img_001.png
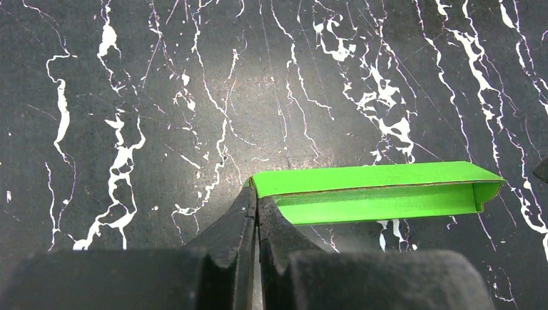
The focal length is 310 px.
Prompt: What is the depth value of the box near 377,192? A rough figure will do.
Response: I'd estimate 16 cm.

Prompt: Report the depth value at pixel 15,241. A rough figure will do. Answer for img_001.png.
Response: The depth is 19 cm.

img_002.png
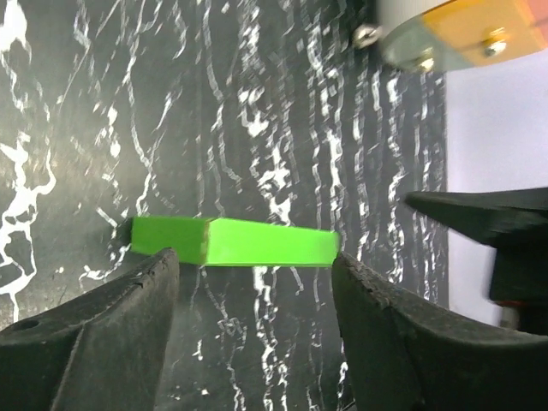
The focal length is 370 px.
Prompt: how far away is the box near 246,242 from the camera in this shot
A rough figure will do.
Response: That's 21 cm.

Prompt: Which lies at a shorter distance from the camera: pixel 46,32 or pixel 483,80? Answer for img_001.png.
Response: It's pixel 46,32.

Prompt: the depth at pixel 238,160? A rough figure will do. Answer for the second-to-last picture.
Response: Pixel 238,160 sits about 23 cm away.

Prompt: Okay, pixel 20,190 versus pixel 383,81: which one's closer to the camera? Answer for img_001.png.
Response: Closer: pixel 20,190

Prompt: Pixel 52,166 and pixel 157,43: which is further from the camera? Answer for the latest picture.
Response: Pixel 157,43 is further.

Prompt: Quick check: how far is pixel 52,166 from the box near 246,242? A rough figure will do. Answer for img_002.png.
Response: Straight line: 12 cm.

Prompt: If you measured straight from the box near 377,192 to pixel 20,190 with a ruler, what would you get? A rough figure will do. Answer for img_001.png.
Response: 23 cm or so.

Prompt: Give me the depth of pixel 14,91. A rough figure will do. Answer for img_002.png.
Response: It's roughly 19 cm from the lens.

